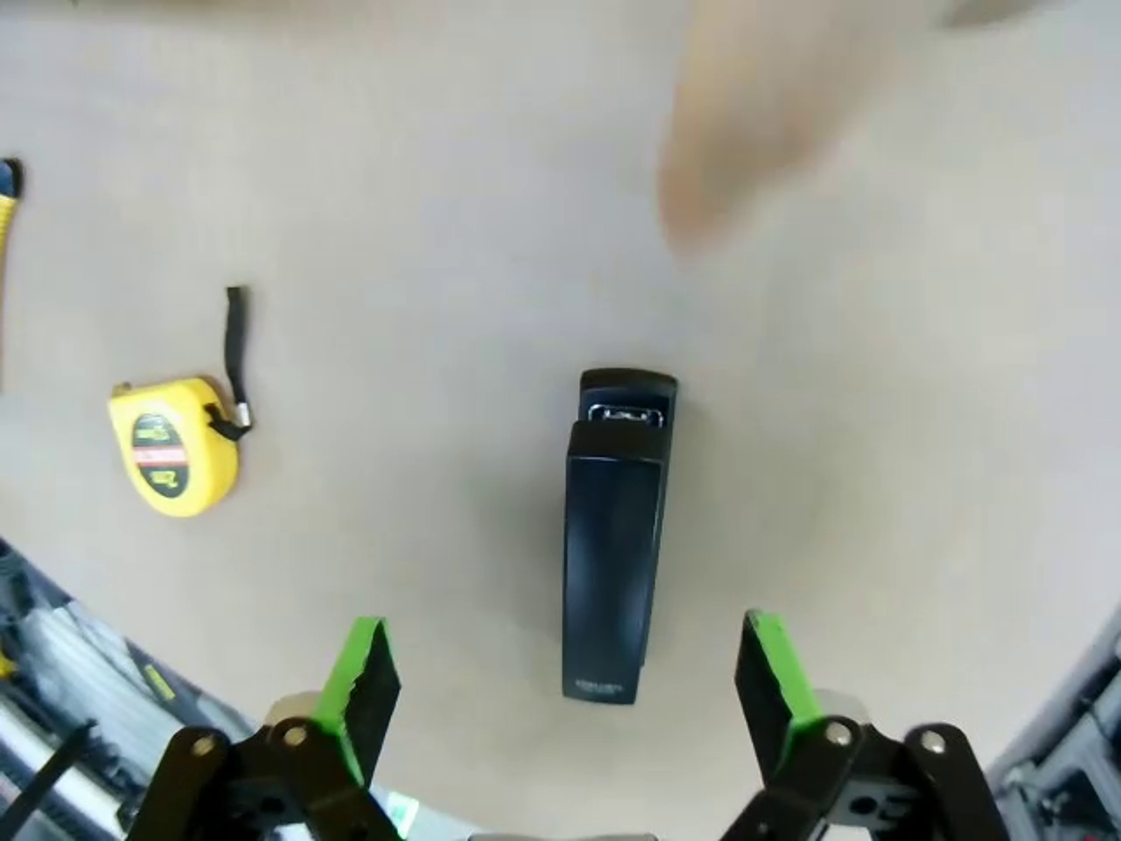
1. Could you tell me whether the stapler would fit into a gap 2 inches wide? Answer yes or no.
Yes
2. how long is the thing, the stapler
About 4.6 inches
